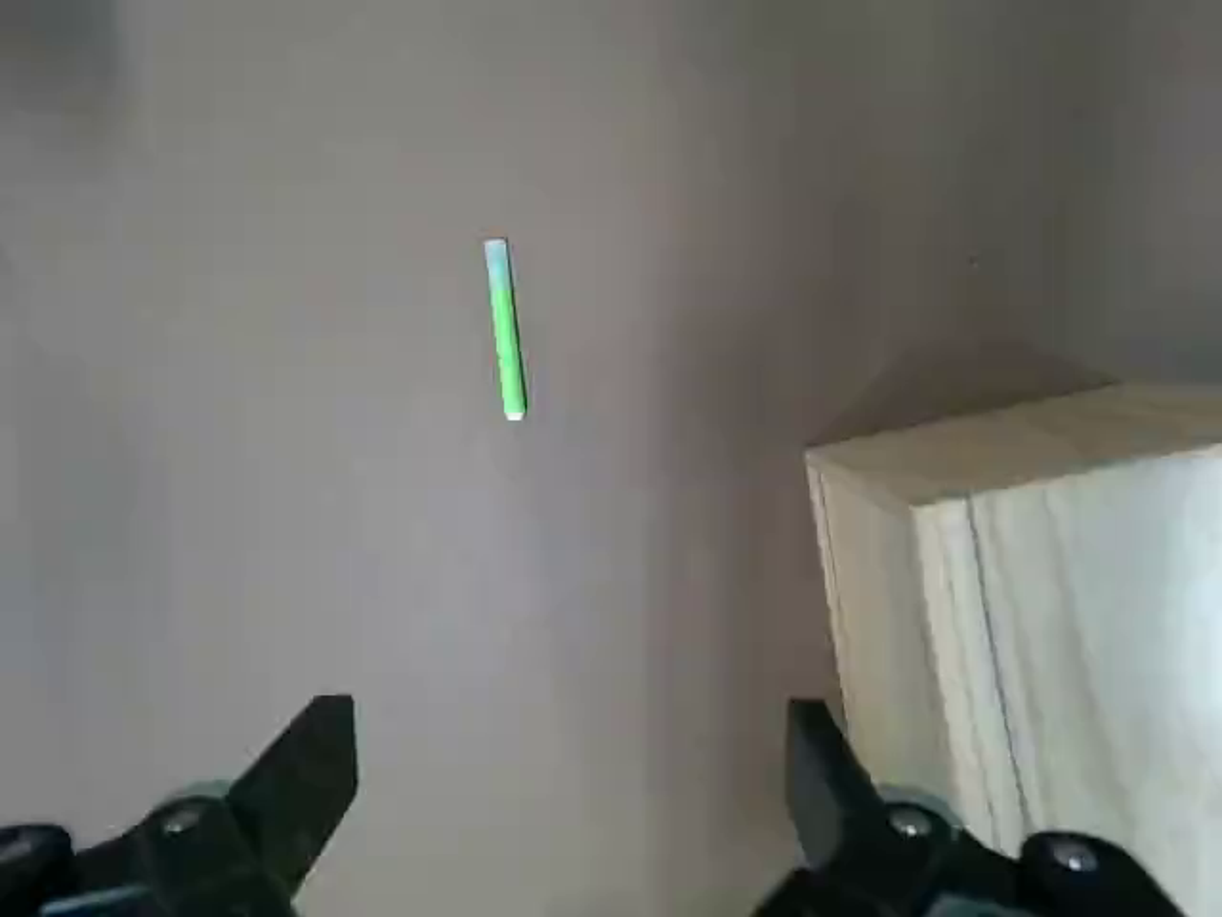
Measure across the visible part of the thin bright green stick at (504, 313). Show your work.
Real span ≈ 13.4 cm
Endpoints: (495, 238), (517, 419)
Span in the image = sqrt((517 - 495)^2 + (419 - 238)^2) = 182 px
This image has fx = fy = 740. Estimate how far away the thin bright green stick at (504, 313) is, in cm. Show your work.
Depth = focal length * real span / span in the image = 740 * 13.4 / 182 = 54.5 cm
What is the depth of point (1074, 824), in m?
0.39
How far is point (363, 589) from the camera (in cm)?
58.4
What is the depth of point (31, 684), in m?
0.59
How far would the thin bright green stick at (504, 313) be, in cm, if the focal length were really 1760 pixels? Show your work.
Depth = focal length * real span / span in the image = 1760 * 13.4 / 182 = 129.6 cm
